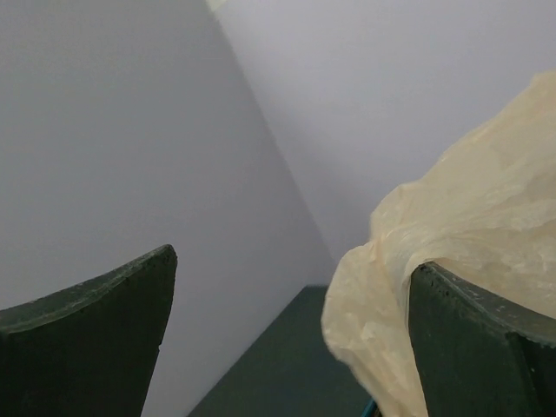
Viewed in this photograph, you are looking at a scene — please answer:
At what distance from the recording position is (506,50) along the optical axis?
1.454 ft

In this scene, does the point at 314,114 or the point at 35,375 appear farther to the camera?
the point at 314,114

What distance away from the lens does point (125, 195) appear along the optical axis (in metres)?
0.557

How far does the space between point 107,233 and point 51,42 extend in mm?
264

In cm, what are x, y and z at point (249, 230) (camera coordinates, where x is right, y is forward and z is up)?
(-4.9, 67.9, -4.0)

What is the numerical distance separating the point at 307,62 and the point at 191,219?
1.065 feet

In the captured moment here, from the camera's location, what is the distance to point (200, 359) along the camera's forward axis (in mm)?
591

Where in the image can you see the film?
(545,208)

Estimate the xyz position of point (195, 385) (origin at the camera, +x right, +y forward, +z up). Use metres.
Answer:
(-0.126, 0.579, -0.270)

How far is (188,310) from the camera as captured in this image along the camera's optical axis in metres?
0.591

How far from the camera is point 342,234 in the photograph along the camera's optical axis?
752 mm

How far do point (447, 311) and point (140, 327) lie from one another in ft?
0.297

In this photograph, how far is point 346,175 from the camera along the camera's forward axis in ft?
2.243

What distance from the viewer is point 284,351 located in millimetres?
575

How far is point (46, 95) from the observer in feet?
1.659

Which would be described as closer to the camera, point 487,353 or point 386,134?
point 487,353

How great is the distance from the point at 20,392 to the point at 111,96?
1.830ft

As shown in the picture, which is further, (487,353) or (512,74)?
(512,74)
